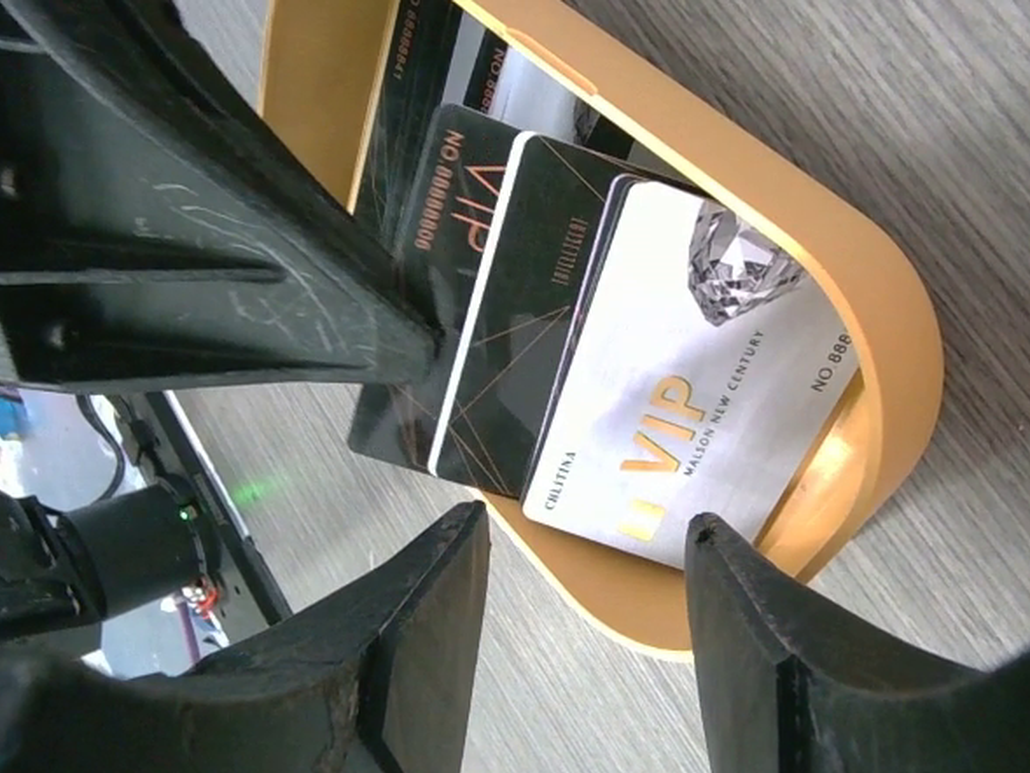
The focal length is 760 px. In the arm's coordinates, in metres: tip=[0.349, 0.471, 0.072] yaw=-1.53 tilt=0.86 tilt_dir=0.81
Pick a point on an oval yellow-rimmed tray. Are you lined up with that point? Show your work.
Oval yellow-rimmed tray: at (626, 604)
Going straight down, the gripper lands at: (674, 475)
Offset right in the picture ~ -0.011 m
Offset up in the picture ~ -0.036 m
Picture right, in the arm's axes = (cos(yaw), sin(yaw)) = (cos(-1.53), sin(-1.53)) = (0.041, -0.999)
Picture up, in the arm's axes = (-sin(yaw), cos(yaw)) = (0.999, 0.041)
Move = offset right * picture right + offset up * picture up = -0.011 * (0.041, -0.999) + (-0.036) * (0.999, 0.041) = (-0.036, 0.010) m
Goal = tip + move = (0.349, 0.471) + (-0.036, 0.010) = (0.313, 0.481) m
Distance to move = sqrt((-0.036)**2 + 0.010**2) = 0.037 m
Lined up (within 0.02 m)? 0.037 >= 0.02, so no
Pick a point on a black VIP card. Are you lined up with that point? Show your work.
Black VIP card: at (467, 147)
Going straight down, the gripper lands at: (674, 475)
Offset right in the picture ~ -0.035 m
Offset up in the picture ~ 0.071 m
Picture right, in the arm's axes = (cos(yaw), sin(yaw)) = (cos(-1.53), sin(-1.53)) = (0.041, -0.999)
Picture up, in the arm's axes = (-sin(yaw), cos(yaw)) = (0.999, 0.041)
Move = offset right * picture right + offset up * picture up = -0.035 * (0.041, -0.999) + 0.071 * (0.999, 0.041) = (0.069, 0.038) m
Goal = tip + move = (0.349, 0.471) + (0.069, 0.038) = (0.418, 0.509) m
Distance to move = sqrt(0.069**2 + 0.038**2) = 0.079 m
Lined up (within 0.02 m)? 0.079 >= 0.02, so no
